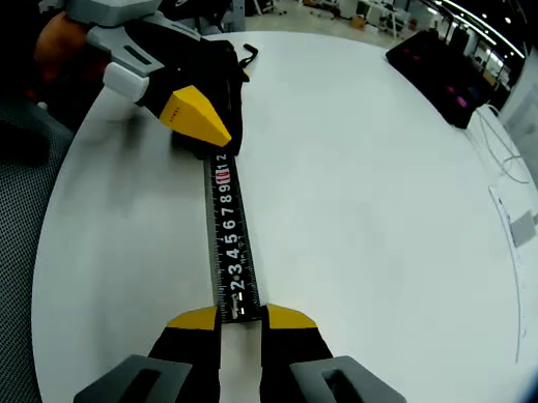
[INFO] the black tape measure span across: 0.9 inches
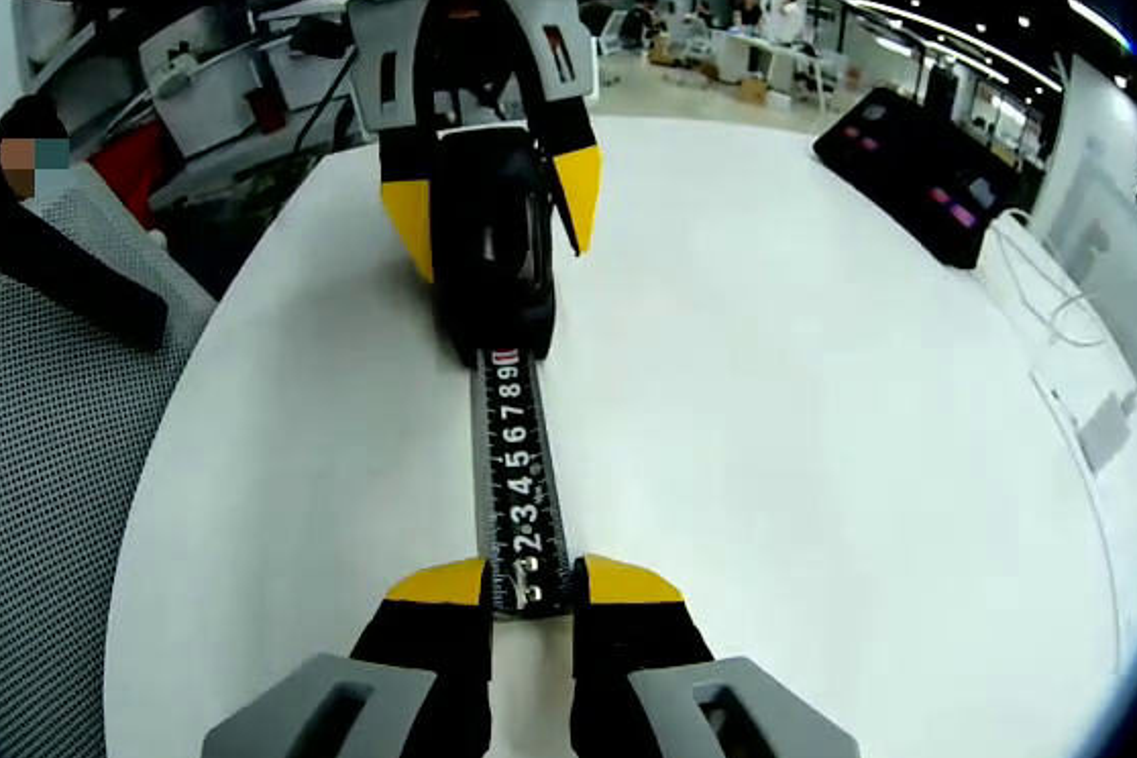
[INFO] the tape measure span across: 1.0 inches
